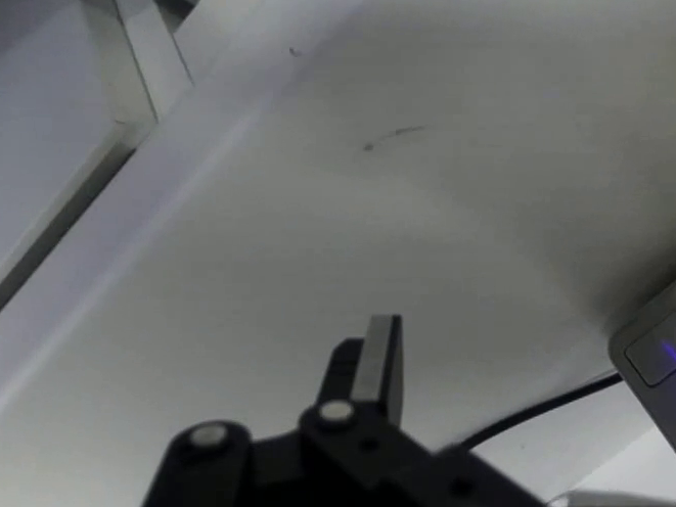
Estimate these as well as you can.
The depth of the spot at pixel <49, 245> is 27.8 centimeters.
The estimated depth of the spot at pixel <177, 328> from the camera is 26.1 centimeters.
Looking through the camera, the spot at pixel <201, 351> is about 27.4 centimeters away.
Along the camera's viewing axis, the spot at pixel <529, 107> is 24.0 centimeters out.
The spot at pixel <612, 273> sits 36.0 centimeters from the camera.
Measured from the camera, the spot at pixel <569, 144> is 26.3 centimeters away.
